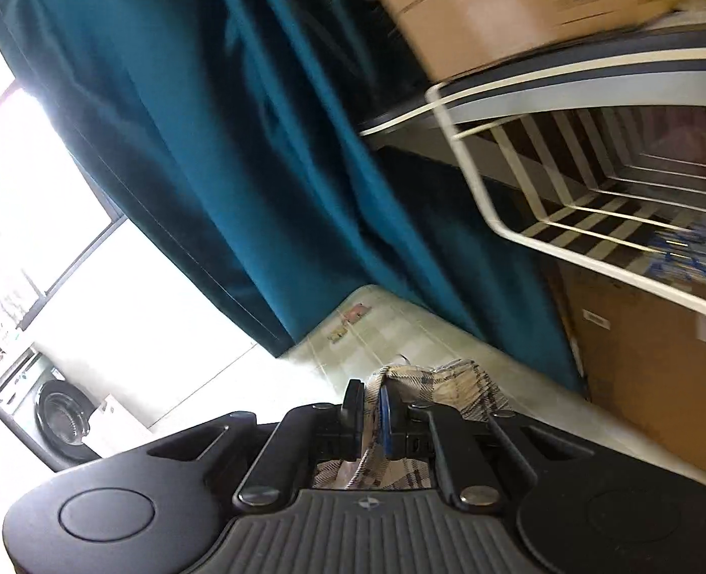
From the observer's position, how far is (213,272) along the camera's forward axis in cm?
54.8

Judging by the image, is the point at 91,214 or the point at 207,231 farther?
the point at 91,214

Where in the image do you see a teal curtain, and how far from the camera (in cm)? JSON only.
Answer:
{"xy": [251, 164], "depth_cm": 44.9}

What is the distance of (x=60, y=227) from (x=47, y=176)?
31.8 centimetres

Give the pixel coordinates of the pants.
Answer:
[451,384]

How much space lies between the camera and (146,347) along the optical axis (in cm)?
191.8

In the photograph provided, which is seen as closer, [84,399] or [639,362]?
[639,362]

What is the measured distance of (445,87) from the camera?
0.17m

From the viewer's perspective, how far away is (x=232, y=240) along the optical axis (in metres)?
0.48

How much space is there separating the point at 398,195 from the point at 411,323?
18.3 centimetres

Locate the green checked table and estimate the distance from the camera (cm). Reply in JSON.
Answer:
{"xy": [386, 331], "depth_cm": 49.1}

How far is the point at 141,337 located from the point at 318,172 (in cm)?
191.2

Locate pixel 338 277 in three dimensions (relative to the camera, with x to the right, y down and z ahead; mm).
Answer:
(-23, -14, 605)

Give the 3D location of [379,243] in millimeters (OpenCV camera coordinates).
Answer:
(32, -53, 469)

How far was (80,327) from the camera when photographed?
1.78 metres

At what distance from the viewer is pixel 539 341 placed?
0.58 meters

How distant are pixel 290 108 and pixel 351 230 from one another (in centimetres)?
16.1

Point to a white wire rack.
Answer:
[598,183]

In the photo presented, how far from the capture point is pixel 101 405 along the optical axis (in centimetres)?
179.0

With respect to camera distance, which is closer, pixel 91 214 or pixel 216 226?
pixel 216 226

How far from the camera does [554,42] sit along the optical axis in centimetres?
10.5
